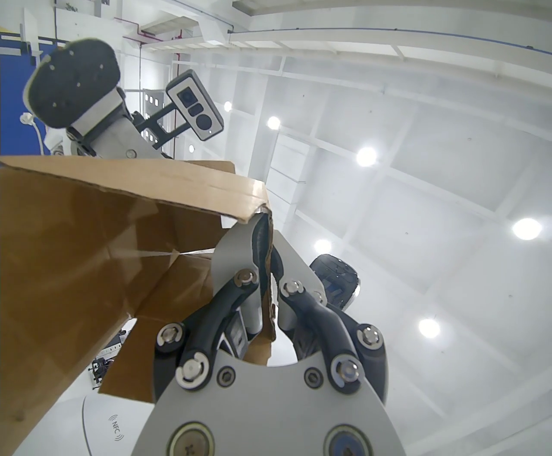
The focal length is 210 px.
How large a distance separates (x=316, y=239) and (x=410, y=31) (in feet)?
22.046

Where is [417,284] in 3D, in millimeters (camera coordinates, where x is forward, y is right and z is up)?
(6690, 4935, -1685)

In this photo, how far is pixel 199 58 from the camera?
1010.2 cm

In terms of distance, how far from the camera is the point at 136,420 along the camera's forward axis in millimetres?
296

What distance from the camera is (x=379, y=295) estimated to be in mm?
7497

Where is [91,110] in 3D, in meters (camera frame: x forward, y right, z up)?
(0.137, -0.126, 0.087)

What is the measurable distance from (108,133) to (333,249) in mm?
8742

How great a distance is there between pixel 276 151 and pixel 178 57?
26.762 ft

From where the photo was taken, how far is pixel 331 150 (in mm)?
7820

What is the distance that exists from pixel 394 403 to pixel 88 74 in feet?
36.087

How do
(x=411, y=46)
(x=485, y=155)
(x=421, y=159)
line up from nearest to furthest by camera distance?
(x=411, y=46)
(x=485, y=155)
(x=421, y=159)

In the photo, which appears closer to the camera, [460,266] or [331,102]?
[460,266]

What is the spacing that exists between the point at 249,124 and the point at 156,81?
678.1cm

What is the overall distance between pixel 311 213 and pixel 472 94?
5.961 metres

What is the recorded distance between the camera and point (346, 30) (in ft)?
15.150

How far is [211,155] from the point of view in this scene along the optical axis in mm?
10970

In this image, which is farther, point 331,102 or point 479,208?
point 331,102

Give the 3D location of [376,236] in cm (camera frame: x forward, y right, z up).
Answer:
(738.0, 388.8, -10.2)

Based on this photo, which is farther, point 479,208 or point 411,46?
point 479,208

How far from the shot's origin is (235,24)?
7.016 meters

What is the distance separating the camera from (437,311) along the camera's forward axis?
20.799ft

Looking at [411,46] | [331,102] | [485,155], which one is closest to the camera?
[411,46]

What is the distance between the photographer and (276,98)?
8607 mm
